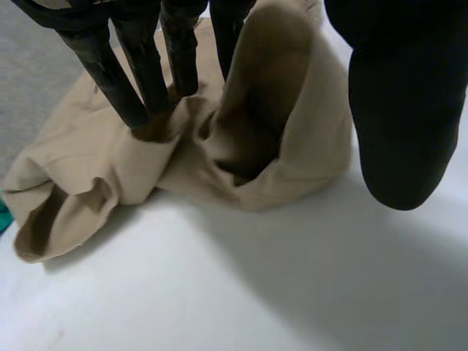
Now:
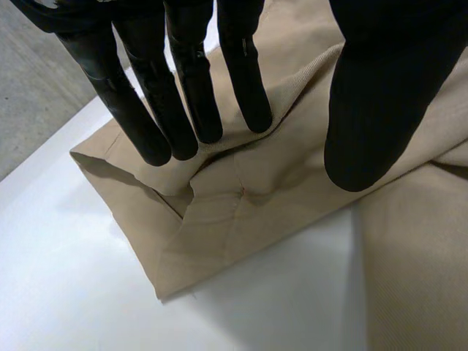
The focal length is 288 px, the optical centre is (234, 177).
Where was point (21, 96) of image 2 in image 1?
[59, 72]
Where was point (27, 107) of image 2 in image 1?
[64, 80]
